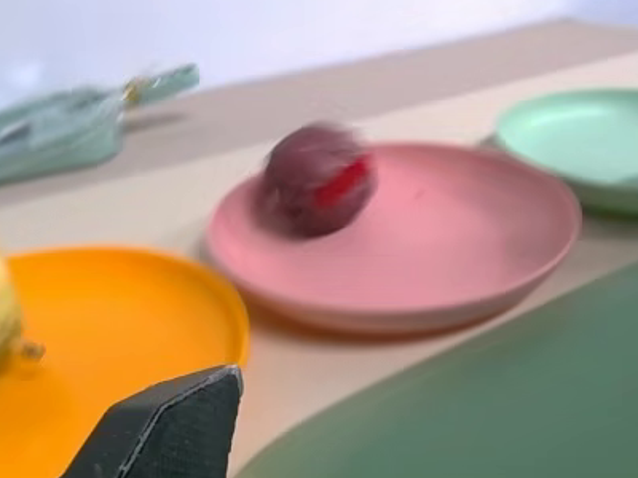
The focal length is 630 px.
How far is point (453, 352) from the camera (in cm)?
26.8
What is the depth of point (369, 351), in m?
0.273
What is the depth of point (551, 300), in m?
0.298
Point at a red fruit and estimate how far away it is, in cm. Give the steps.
Pixel: (319, 174)
Endpoints: (279, 218), (357, 141)
Size in pixels = sqrt((357 - 279)**2 + (218 - 141)**2) = 110 px
Real size ~ 6.3 cm
Distance from the camera = focal length * real size / size in pixels = 630 * 6.3 / 110 = 36.1 cm
